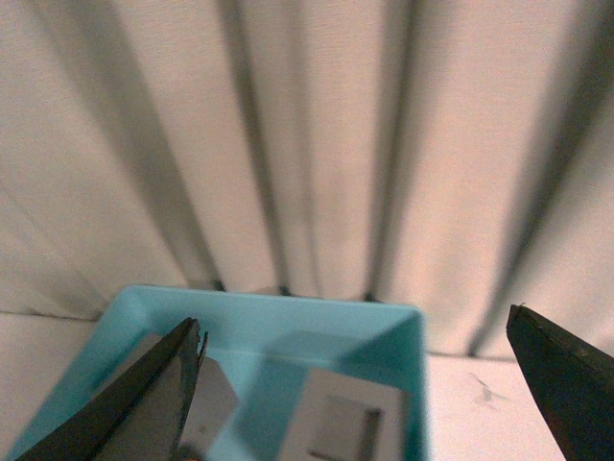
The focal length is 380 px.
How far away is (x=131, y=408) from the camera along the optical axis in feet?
0.226

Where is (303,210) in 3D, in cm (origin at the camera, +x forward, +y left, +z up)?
(29.0, 0.3, 1.8)

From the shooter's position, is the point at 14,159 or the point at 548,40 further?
the point at 14,159

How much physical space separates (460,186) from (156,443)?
0.214 m

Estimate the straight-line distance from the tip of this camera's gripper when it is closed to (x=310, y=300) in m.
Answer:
0.253

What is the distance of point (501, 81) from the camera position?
0.611ft

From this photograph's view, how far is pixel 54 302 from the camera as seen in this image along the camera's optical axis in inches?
18.21

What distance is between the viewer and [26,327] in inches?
19.25

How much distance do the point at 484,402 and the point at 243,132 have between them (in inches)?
13.28

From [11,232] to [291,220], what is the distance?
0.284 m

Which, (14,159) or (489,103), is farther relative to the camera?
(14,159)

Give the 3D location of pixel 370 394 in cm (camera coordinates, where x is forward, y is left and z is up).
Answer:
(30.6, -5.1, -12.8)

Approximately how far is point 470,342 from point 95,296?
416mm

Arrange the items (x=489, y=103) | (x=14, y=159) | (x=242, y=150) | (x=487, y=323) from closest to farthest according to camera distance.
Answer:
(x=489, y=103) < (x=242, y=150) < (x=14, y=159) < (x=487, y=323)

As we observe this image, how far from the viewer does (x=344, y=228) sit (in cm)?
28.6

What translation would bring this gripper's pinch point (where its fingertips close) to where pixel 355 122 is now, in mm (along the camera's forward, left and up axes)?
(117, -19, 87)

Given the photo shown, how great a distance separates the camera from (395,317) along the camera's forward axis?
0.341 metres

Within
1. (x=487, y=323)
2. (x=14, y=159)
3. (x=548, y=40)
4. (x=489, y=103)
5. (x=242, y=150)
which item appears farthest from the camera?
(x=487, y=323)

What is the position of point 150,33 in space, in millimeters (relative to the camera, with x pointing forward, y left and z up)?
(201, 83, 107)

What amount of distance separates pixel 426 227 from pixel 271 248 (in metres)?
0.133

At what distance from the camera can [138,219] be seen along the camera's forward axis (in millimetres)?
337

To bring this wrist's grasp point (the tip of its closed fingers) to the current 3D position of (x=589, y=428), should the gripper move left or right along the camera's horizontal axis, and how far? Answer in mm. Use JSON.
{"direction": "right", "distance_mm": 48}

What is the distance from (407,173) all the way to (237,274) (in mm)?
189

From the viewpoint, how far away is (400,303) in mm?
340

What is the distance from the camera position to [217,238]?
325 mm

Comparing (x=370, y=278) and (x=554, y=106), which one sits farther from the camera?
(x=370, y=278)

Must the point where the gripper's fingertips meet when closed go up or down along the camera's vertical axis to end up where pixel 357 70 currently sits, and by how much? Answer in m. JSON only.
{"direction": "up", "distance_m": 0.107}
